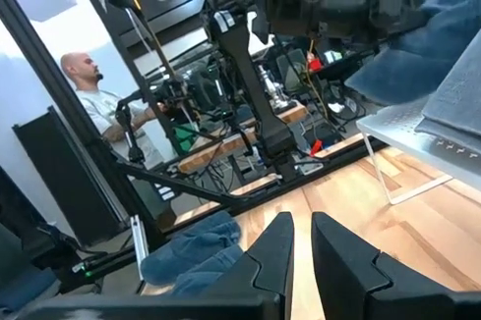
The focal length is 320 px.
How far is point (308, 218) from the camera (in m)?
0.63
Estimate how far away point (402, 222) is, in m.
0.49
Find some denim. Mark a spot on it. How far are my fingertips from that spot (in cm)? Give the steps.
Where the fingertips would meet: at (309, 230), depth: about 10.9 cm
Denim: at (212, 235), depth: about 63.5 cm
Ahead = object depth - fingertip depth = 63.5 - 10.9 = 52.6 cm
Right of the fingertips: about -14.1 cm
Down from the fingertips: about 9.8 cm
Distance = sqrt(ahead^2 + right^2 + down^2) = sqrt(52.6^2 + (-14.1)^2 + 9.8^2) = 55.3 cm
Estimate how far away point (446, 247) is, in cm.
40.5
